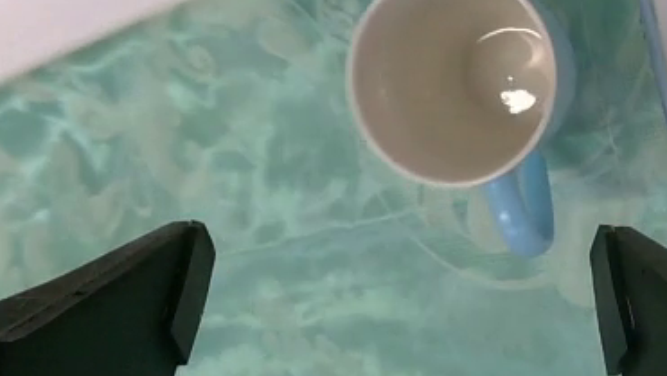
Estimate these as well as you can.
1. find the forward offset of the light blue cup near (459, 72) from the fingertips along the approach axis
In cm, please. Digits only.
17.1
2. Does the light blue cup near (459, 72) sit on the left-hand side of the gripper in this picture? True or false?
False
